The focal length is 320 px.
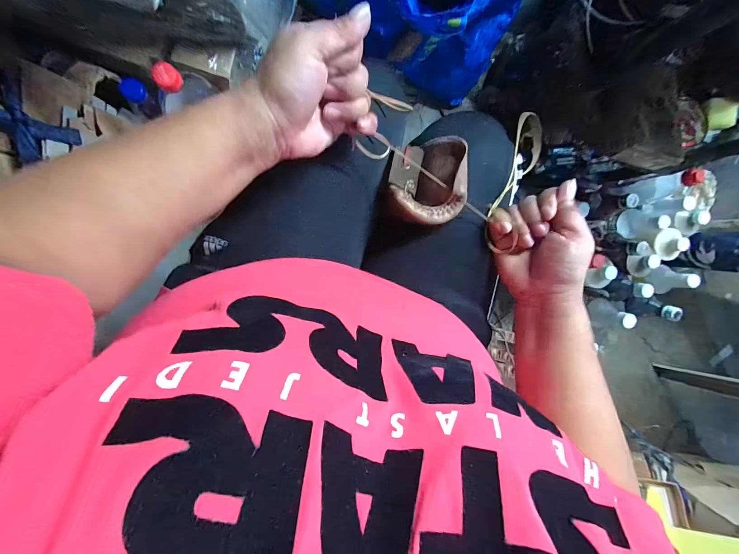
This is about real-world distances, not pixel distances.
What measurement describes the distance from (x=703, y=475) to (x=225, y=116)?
129.1 cm

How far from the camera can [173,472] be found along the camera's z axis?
0.332 feet

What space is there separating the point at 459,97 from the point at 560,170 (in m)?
0.288

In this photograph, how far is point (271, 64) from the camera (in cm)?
21.2

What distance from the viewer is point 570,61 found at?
0.511m

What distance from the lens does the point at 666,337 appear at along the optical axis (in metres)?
0.893

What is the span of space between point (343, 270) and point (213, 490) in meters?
0.202

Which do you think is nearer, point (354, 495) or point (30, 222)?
point (354, 495)

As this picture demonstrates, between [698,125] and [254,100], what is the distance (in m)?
0.690

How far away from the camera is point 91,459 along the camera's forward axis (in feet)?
0.330

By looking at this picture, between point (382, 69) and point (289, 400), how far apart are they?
727mm

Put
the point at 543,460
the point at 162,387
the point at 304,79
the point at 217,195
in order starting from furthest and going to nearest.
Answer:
the point at 217,195 > the point at 304,79 > the point at 543,460 > the point at 162,387

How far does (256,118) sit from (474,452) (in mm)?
243

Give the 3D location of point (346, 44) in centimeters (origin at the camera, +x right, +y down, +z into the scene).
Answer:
(-1.7, -16.9, 23.1)

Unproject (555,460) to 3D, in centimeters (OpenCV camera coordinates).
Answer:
(9.6, 9.5, 16.5)

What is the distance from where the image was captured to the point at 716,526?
66.2 cm

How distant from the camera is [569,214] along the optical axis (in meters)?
0.295

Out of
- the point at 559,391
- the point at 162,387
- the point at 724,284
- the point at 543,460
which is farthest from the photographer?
the point at 724,284

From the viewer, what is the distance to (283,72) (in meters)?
0.214

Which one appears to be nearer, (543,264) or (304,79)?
(304,79)

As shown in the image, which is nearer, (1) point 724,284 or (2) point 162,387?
(2) point 162,387

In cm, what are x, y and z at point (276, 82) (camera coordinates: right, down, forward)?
(-6.3, -13.2, 21.6)

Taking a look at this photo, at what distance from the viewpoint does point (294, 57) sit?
21.2cm
